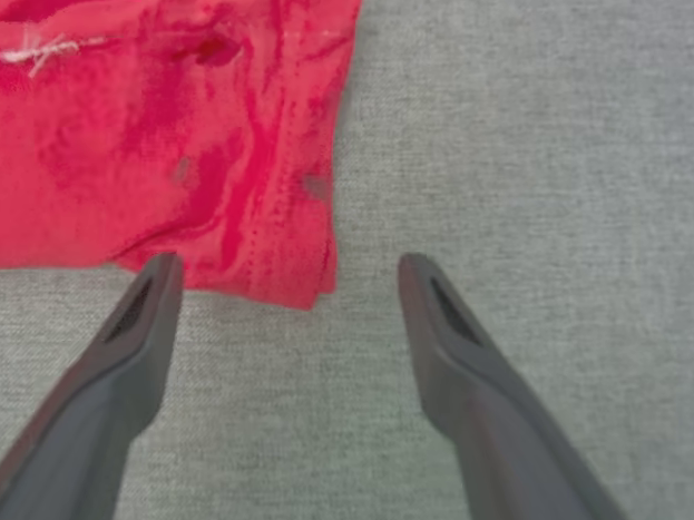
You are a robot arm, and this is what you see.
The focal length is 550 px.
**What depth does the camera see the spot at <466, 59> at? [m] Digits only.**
0.153

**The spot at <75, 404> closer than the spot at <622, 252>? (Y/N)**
Y

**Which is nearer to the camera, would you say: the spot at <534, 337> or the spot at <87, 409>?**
spot at <87, 409>

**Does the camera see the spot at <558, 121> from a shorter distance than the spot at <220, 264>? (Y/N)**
N

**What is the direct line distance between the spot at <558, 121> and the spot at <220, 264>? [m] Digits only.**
0.100

